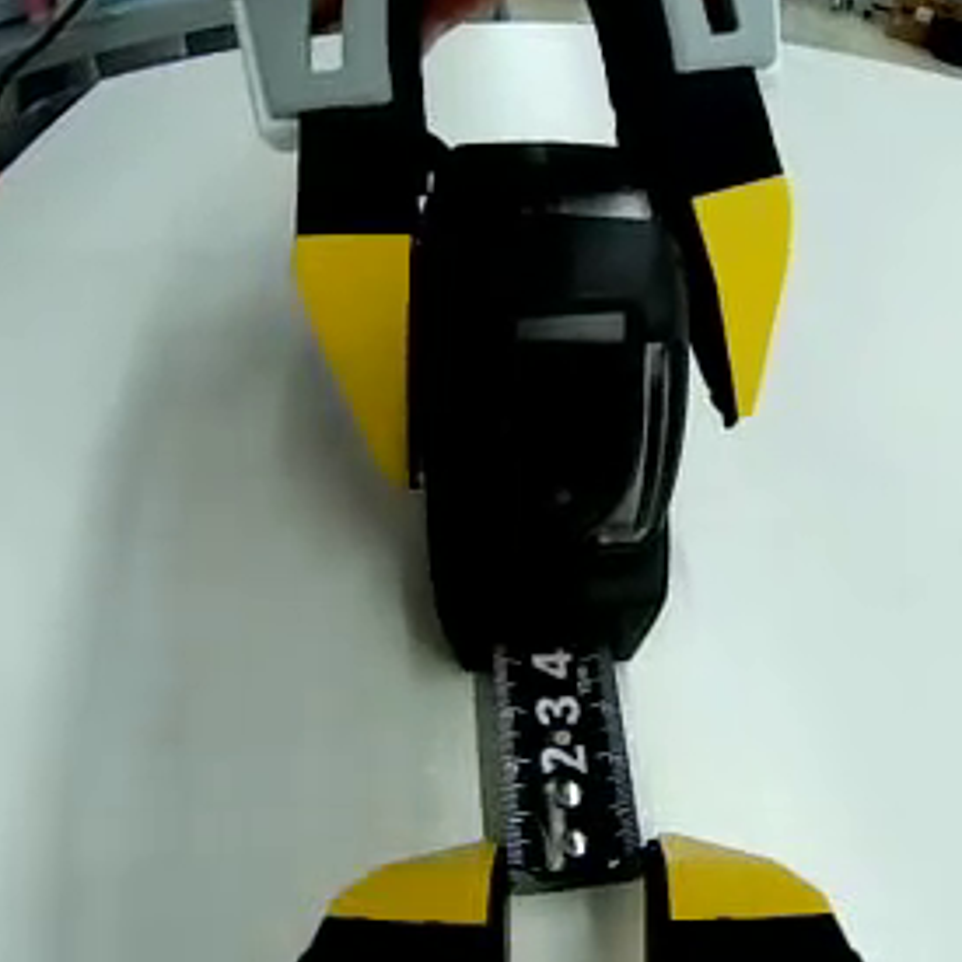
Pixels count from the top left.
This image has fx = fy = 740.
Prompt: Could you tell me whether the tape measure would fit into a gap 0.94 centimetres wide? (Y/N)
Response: N.

